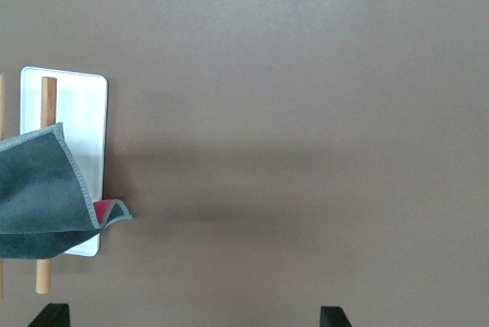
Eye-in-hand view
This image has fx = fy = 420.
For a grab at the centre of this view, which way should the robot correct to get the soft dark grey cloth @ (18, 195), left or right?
left

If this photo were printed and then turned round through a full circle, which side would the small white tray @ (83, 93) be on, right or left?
left

